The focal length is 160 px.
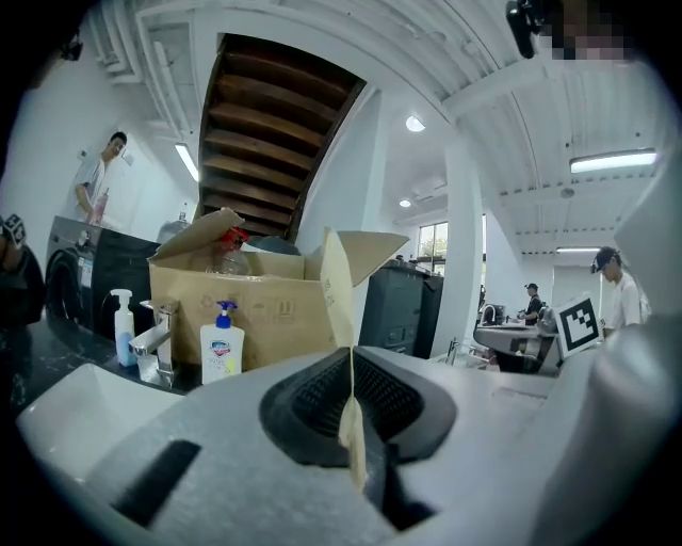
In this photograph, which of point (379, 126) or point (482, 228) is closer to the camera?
point (379, 126)

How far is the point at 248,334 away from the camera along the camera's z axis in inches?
13.42

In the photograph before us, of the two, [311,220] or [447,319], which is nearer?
[447,319]

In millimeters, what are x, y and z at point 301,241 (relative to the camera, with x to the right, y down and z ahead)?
(-565, -382, 1991)

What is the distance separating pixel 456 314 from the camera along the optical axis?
1023 mm

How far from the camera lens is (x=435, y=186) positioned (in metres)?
4.238

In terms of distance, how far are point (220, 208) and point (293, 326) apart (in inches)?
85.51

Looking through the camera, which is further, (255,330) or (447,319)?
(447,319)

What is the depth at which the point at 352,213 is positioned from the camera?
2.899 ft

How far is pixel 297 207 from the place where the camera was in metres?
1.894

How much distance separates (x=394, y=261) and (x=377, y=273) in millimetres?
128

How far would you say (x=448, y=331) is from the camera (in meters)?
1.052

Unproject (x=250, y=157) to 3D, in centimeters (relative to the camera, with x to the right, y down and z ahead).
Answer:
(-98.9, -119.8, 133.5)

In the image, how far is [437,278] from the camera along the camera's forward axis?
53.21 inches

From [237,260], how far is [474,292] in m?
1.451

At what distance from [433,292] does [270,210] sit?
213.8cm

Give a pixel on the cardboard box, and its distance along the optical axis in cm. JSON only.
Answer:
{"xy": [266, 303], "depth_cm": 34.8}

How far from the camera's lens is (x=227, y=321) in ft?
0.911
